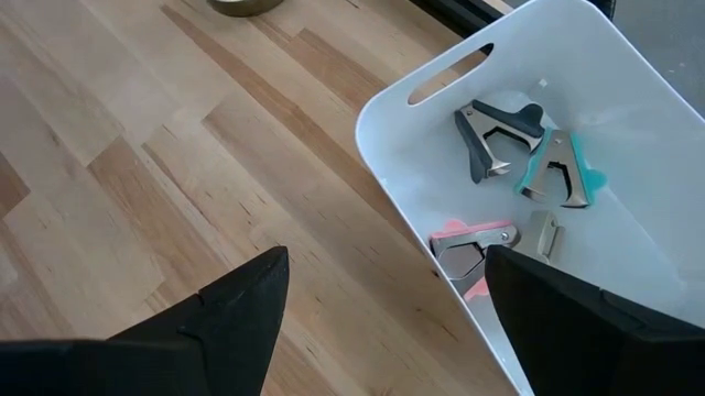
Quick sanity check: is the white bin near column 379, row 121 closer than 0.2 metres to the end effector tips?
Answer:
yes
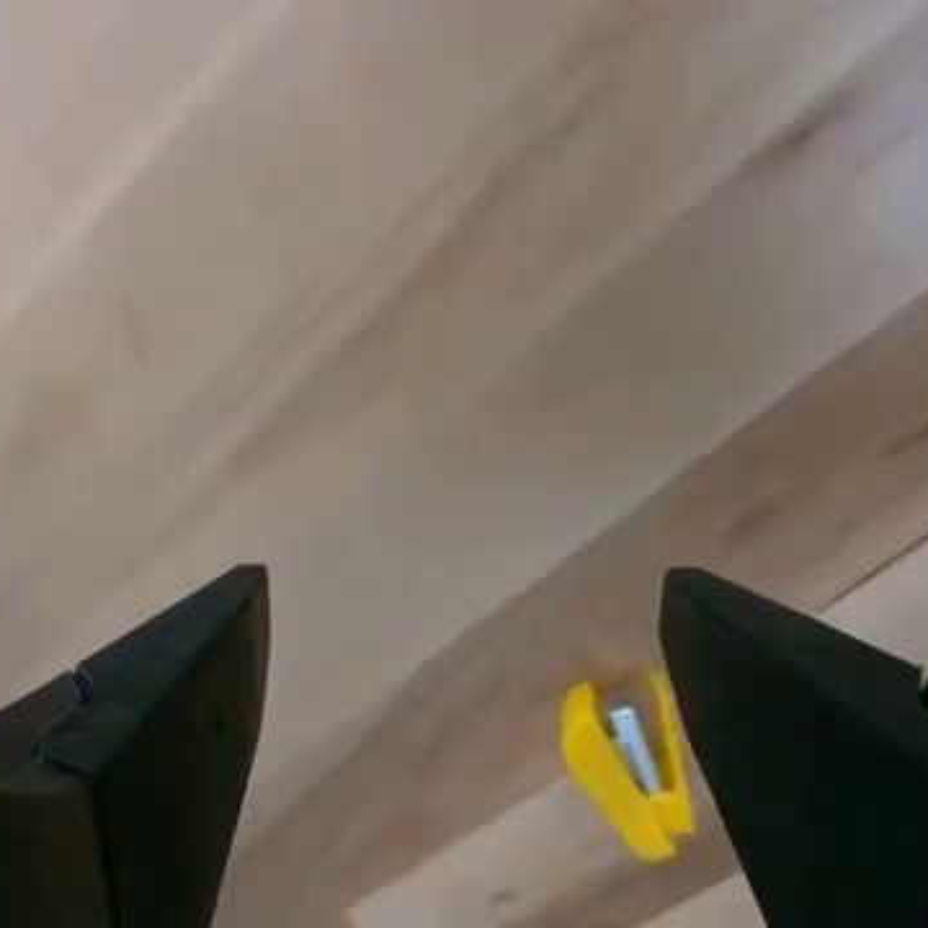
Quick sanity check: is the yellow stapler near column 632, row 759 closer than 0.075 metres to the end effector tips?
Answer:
no
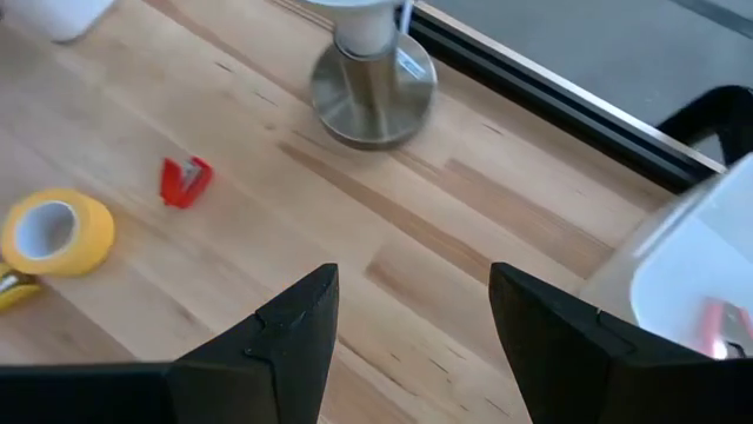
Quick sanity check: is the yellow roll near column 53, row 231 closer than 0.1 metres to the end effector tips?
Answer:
no
